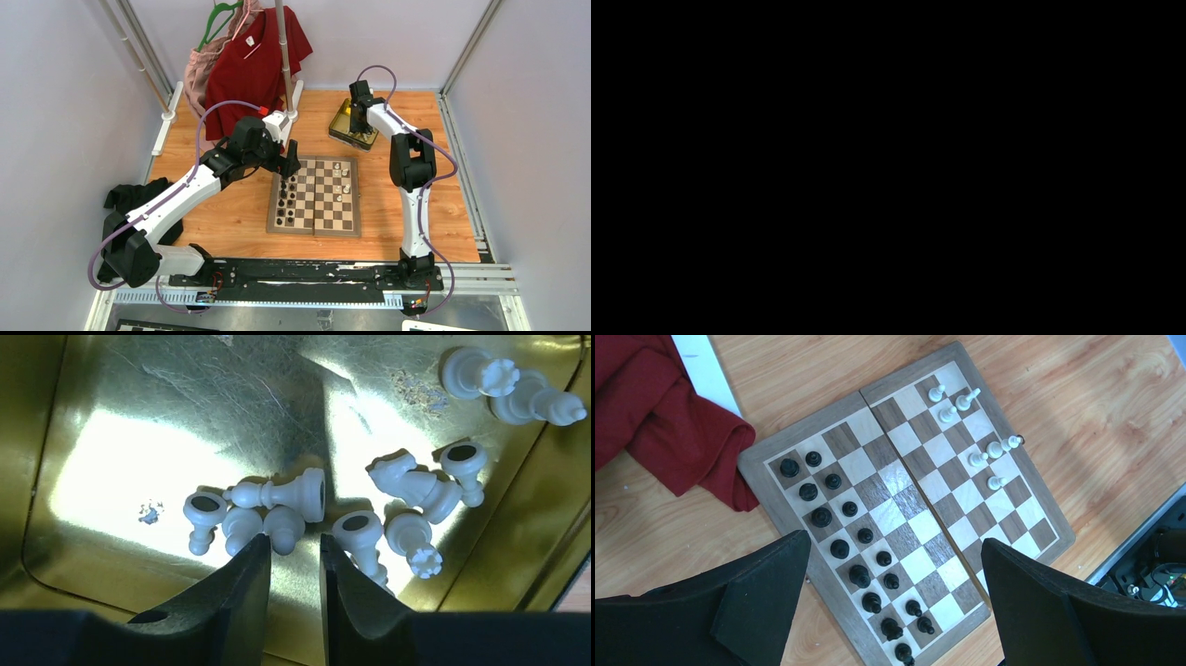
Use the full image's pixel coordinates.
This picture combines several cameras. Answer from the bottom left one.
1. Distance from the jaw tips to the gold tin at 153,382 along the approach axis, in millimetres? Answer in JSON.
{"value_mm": 37}
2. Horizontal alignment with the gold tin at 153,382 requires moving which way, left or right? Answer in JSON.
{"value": "left"}
